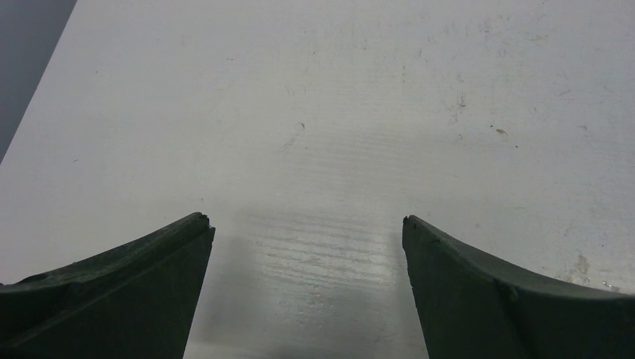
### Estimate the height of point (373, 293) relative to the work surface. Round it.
Approx. 0 in

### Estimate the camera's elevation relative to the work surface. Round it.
Approx. 7 in

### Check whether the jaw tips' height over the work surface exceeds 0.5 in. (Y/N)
Y

